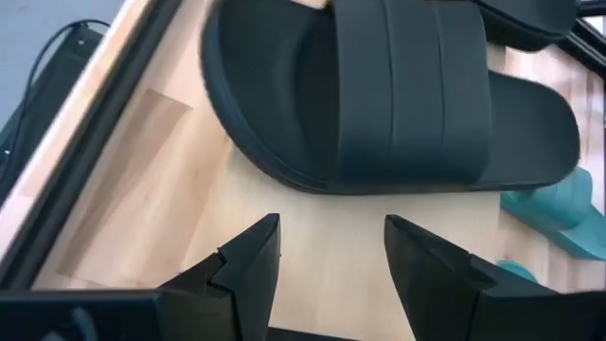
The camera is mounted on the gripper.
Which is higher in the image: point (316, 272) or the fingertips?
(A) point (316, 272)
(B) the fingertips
(B) the fingertips

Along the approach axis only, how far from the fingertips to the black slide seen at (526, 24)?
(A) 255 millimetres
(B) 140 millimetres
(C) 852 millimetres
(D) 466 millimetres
(B) 140 millimetres

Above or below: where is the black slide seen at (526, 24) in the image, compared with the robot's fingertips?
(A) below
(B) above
(B) above

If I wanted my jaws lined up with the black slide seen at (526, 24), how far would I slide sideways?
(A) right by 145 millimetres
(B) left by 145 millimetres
(A) right by 145 millimetres

